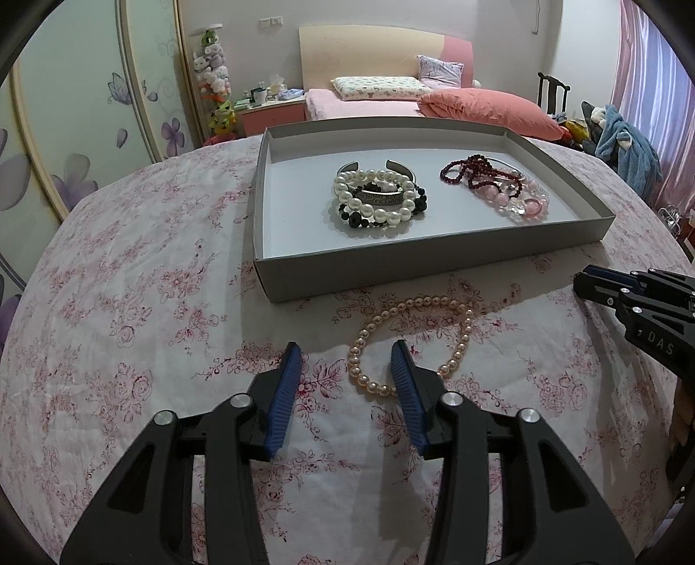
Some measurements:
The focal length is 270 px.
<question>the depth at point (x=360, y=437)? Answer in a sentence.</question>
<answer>Its depth is about 101 millimeters.</answer>
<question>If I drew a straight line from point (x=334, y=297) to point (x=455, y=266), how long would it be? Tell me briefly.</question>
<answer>Estimated: 75 millimeters.</answer>
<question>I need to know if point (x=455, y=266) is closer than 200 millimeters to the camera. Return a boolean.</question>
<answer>true</answer>
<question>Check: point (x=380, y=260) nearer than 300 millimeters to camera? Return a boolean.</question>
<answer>true</answer>
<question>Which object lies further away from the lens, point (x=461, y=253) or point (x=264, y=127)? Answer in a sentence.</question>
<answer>I think point (x=264, y=127).</answer>
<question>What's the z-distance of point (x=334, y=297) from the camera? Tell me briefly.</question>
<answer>Maybe 147 millimeters.</answer>
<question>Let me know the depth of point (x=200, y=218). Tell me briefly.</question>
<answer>200 millimeters, roughly.</answer>
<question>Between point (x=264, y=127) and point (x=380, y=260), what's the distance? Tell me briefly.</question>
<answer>About 1890 millimeters, straight-line.</answer>
